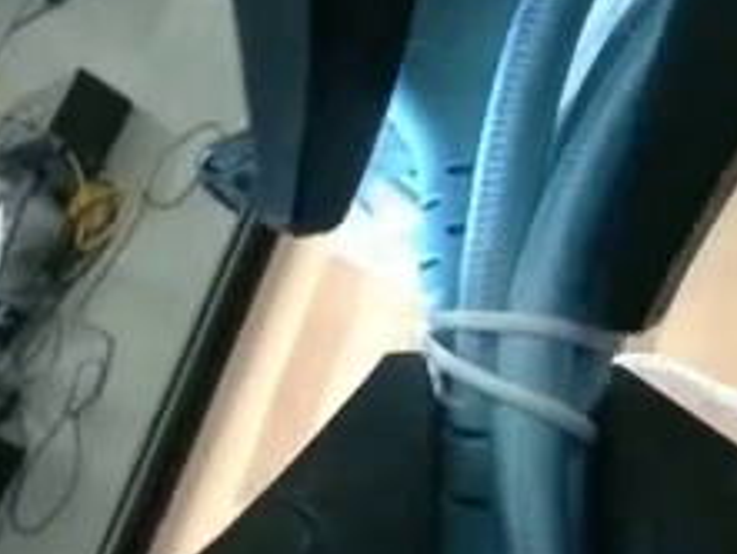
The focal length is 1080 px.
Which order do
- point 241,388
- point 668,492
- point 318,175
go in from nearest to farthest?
point 668,492 → point 318,175 → point 241,388

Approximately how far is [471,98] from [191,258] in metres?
2.833

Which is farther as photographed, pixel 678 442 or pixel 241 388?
pixel 241 388

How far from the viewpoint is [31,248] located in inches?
139.89

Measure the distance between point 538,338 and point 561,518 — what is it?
0.015 metres

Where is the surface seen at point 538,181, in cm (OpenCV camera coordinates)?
(1.5, -0.8, 9.3)

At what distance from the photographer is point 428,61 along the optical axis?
103 millimetres

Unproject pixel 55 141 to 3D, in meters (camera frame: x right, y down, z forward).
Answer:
(-1.052, -0.458, 3.662)

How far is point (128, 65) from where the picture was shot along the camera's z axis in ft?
13.173

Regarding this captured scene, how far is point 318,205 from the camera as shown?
4.06 inches

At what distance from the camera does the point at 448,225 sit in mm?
101

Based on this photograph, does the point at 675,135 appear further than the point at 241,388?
No

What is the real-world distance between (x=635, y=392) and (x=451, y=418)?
17 millimetres

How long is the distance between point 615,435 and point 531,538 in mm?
11

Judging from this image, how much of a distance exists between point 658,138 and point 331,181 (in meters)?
0.031

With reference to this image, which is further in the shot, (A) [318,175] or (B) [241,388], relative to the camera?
(B) [241,388]

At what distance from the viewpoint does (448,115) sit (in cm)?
10.2

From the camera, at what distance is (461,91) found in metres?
0.103

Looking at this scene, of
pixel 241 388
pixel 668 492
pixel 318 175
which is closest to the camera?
pixel 668 492

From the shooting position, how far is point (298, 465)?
0.081 meters

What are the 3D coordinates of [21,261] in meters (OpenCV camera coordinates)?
(-1.113, -0.052, 3.524)

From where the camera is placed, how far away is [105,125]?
3771 millimetres
